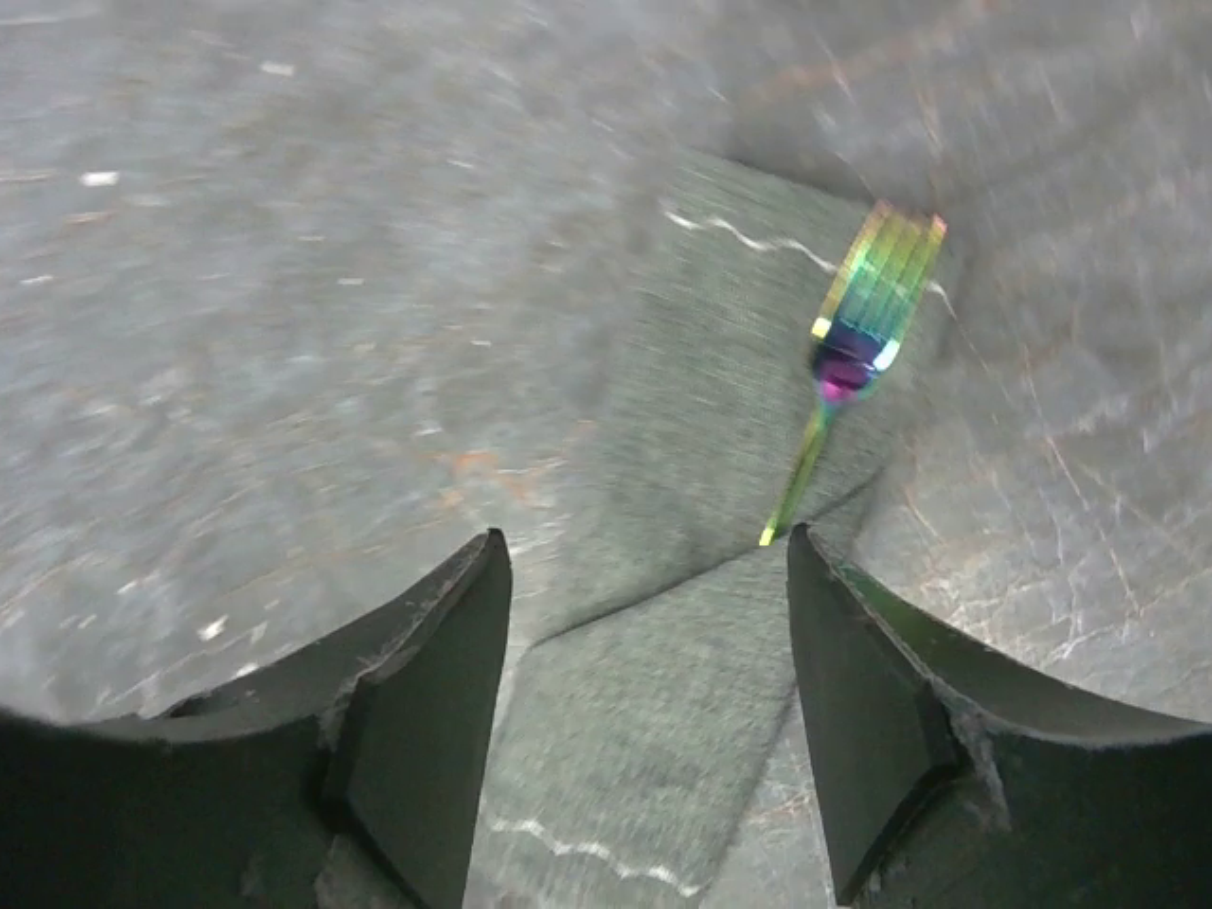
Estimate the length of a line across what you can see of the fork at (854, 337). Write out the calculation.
Physical size ≈ 11.4 cm
Opposite edges: (760, 544), (910, 217)
Apparent size = √((910 - 760)² + (544 - 217)²) = 360 px
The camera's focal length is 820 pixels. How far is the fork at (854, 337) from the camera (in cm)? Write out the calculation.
Depth = focal length · physical size / apparent size = 820 · 11.4 / 360 = 26.0 cm
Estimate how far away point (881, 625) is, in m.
0.098
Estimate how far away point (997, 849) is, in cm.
6.2
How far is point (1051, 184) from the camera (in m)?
0.265
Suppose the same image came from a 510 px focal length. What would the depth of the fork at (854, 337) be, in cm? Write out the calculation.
Depth = focal length · physical size / apparent size = 510 · 11.4 / 360 = 16.1 cm
